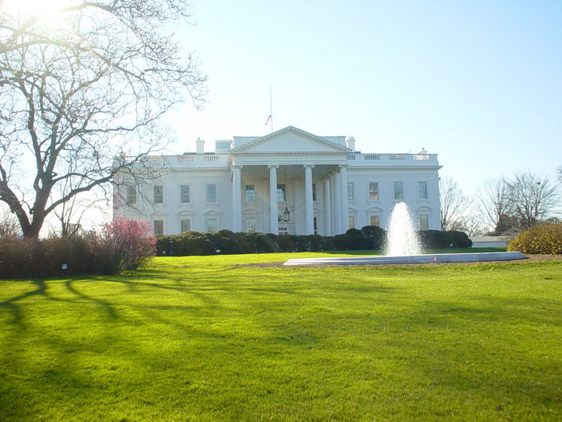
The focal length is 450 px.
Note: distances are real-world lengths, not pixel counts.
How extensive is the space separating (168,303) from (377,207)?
46.1 metres

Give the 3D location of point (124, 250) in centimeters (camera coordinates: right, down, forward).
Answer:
(-632, 158, 1828)

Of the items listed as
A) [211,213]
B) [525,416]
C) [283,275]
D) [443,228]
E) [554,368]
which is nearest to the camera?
[525,416]

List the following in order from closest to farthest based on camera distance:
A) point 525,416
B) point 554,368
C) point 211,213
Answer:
point 525,416
point 554,368
point 211,213

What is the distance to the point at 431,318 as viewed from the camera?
292 inches

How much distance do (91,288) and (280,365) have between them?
28.0 ft

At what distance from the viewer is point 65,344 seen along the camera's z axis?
6.24 m

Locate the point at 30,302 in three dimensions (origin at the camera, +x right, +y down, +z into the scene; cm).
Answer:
(-539, 197, 972)

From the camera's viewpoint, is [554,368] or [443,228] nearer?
[554,368]

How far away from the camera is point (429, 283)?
1205 cm

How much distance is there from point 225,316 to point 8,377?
3525 millimetres

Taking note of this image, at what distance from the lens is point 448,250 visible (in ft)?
105

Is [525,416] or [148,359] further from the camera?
[148,359]

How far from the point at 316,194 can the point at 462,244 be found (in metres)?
18.8

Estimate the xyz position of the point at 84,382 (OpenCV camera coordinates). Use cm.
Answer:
(-212, 185, 489)

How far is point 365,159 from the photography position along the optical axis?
53.7m

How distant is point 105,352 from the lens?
5836mm

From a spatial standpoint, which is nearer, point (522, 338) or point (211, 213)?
point (522, 338)

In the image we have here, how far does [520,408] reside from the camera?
4180mm

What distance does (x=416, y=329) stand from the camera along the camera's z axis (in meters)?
6.76

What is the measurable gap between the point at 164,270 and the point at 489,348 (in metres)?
15.4

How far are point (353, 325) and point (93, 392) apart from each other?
12.8ft

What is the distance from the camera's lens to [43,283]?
546 inches
